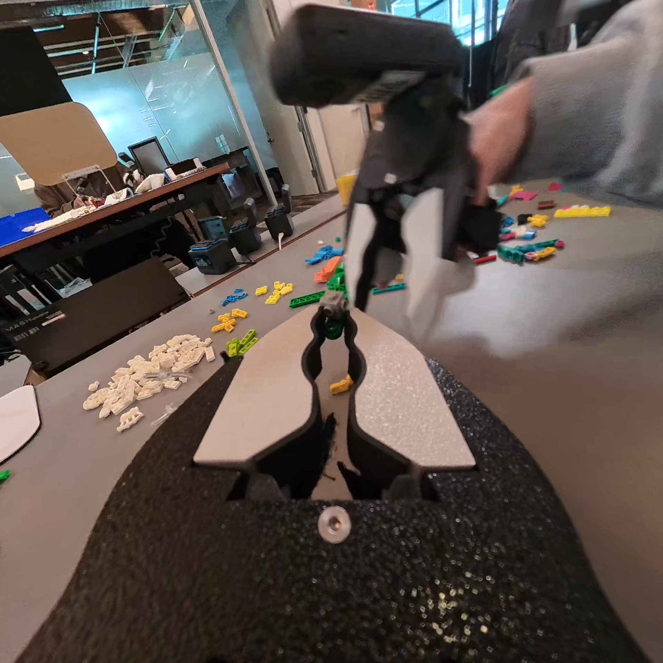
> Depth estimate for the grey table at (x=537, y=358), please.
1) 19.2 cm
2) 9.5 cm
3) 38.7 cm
1
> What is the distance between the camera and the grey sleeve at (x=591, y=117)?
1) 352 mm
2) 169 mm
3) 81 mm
2
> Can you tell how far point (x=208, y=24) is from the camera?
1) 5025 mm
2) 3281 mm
2
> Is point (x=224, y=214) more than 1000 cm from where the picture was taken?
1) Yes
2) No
2
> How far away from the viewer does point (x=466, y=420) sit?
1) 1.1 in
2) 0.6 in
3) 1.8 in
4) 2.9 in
4
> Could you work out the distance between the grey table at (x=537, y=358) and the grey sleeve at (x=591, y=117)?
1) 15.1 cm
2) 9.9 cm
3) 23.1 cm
1
